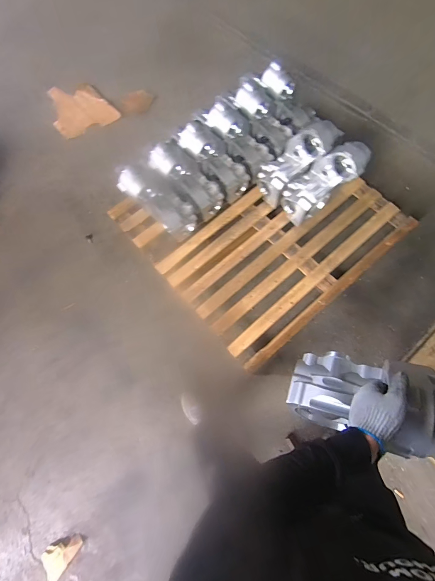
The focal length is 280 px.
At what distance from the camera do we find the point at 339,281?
126.8 centimetres

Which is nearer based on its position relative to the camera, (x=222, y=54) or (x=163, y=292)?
(x=163, y=292)

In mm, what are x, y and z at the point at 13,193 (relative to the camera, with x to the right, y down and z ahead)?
(-1231, -588, 1673)

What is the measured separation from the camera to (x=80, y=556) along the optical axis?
1.20 meters

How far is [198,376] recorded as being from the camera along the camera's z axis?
1.32m

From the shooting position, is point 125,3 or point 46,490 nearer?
point 46,490

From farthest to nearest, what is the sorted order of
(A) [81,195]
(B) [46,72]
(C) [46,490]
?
(B) [46,72] > (A) [81,195] > (C) [46,490]

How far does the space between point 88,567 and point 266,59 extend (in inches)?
113.75

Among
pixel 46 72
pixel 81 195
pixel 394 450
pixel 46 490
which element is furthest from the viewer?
pixel 46 72

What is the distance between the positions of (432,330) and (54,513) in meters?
1.91

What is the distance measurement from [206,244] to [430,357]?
42.62 inches

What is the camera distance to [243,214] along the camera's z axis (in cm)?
140.5

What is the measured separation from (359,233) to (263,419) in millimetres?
1001

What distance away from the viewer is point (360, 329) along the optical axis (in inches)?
52.84

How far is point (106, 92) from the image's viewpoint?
1838mm

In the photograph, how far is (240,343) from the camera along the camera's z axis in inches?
49.44

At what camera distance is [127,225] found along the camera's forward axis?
1.47 m

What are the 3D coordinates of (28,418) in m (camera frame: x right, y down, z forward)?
(-0.932, 0.631, 1.367)

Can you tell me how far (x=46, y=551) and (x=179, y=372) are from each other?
0.90 m

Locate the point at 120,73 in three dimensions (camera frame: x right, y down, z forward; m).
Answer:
(-0.646, -1.443, 1.845)

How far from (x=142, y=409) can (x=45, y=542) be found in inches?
25.80

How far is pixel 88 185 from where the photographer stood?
1548mm

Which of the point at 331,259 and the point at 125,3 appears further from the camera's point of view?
the point at 125,3
